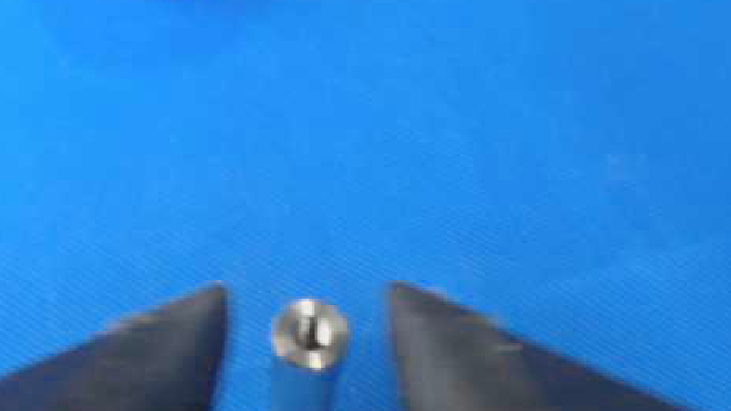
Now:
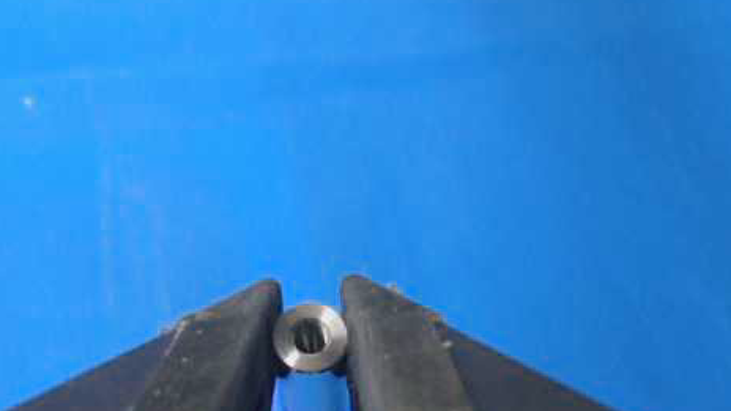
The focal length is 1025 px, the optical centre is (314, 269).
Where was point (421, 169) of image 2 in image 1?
out of view
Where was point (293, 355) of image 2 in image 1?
moved
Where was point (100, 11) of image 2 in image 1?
out of view
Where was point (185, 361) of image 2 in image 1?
on the gripper
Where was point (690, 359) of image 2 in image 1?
out of view
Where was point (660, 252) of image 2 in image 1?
out of view
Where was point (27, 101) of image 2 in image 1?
out of view
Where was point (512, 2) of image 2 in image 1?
out of view
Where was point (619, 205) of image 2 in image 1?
out of view
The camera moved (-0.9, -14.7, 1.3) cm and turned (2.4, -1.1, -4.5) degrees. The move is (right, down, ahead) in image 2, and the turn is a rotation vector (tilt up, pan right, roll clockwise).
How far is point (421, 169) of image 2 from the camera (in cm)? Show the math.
Same point in image 1: out of view, so can't triangulate
Depth by eye: about 31.0 cm
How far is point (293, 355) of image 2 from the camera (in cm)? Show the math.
Same point in image 1: it moved, so can't triangulate
Depth by eye: about 14.5 cm
